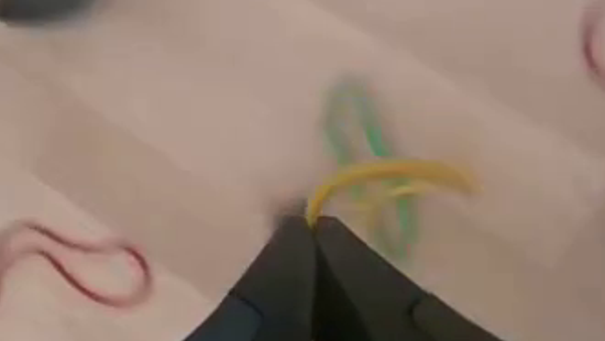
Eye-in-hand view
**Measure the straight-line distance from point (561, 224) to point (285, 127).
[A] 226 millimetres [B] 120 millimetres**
[B]

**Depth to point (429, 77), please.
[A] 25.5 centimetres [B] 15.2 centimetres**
[A]

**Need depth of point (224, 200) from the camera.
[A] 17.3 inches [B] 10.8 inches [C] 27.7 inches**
[B]

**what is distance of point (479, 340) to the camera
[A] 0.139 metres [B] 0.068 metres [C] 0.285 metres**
[B]

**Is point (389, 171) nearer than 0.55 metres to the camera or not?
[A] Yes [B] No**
[A]

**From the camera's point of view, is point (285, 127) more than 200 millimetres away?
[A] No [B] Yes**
[B]

